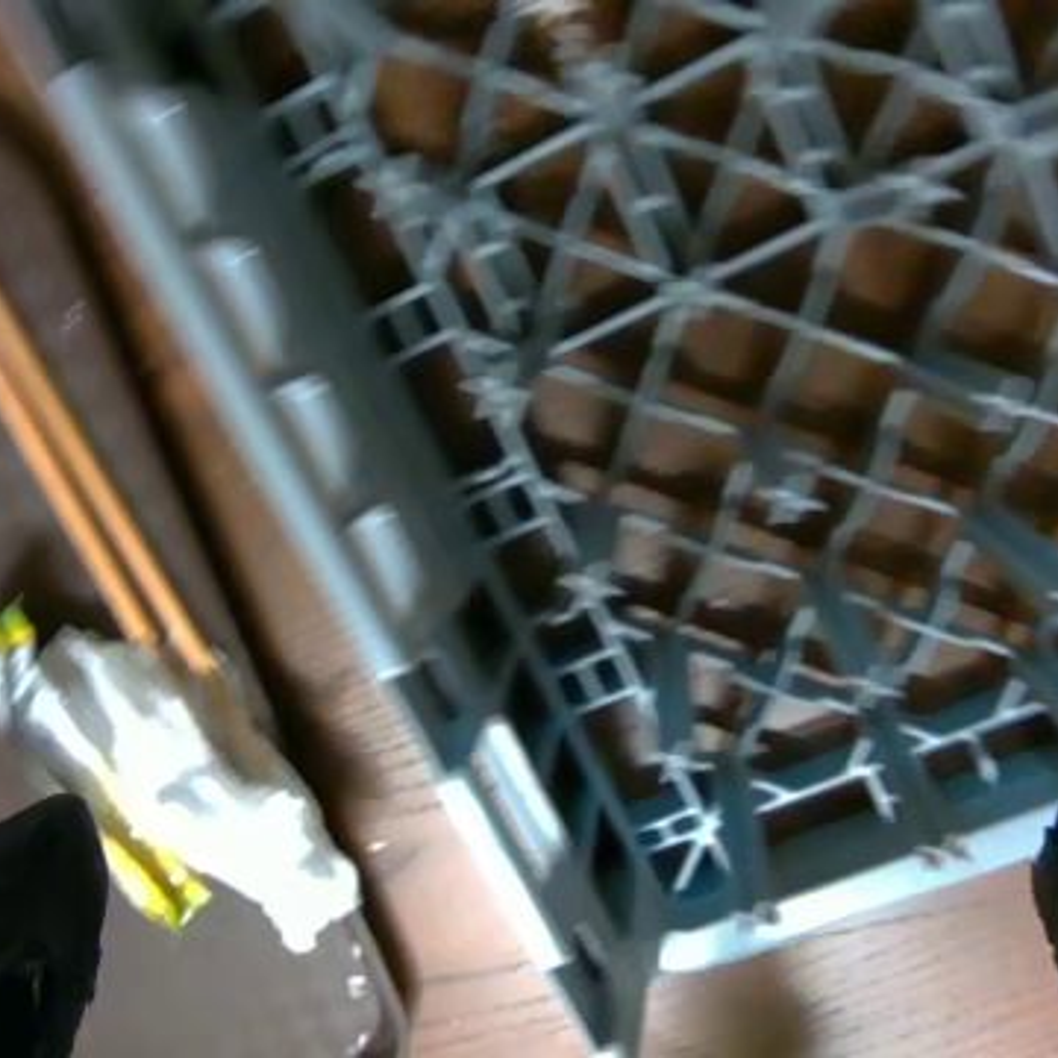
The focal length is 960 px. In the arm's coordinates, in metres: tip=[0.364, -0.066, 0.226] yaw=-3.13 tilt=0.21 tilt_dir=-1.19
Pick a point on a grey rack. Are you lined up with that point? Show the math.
Grey rack: at (815, 548)
Where the gripper would land: (614, 470)
Gap right in the image ≈ 0.069 m
Gap up in the image ≈ -0.026 m
Image right, in the arm's axes = (cos(yaw), sin(yaw)) = (cos(-3.13), sin(-3.13)) = (-1.000, -0.012)
Image up, in the arm's axes = (-sin(yaw), cos(yaw)) = (0.012, -1.000)
Move = gap right · image right + gap up · image up = 0.069 · (-1.000, -0.012) + (-0.026) · (0.012, -1.000) = (-0.069, 0.025) m
Goal = tip + move = (0.364, -0.066) + (-0.069, 0.025) = (0.295, -0.041) m
Distance to move = √((-0.069)² + 0.025²) = 0.073 m
Lined up (within 0.02 m)? 0.073 ≥ 0.02, so no
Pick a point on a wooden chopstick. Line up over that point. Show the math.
Wooden chopstick: at (39, 407)
Where the gripper would land: (614, 470)
Gap right in the image ≈ -0.200 m
Gap up in the image ≈ 0.019 m
Image right, in the arm's axes = (cos(yaw), sin(yaw)) = (cos(-3.13), sin(-3.13)) = (-1.000, -0.012)
Image up, in the arm's axes = (-sin(yaw), cos(yaw)) = (0.012, -1.000)
Move = gap right · image right + gap up · image up = -0.200 · (-1.000, -0.012) + 0.019 · (0.012, -1.000) = (0.200, -0.017) m
Goal = tip + move = (0.364, -0.066) + (0.200, -0.017) = (0.564, -0.083) m
Distance to move = √(0.200² + (-0.017)²) = 0.201 m
Lined up before moving (within 0.02 m)? 0.201 ≥ 0.02, so no
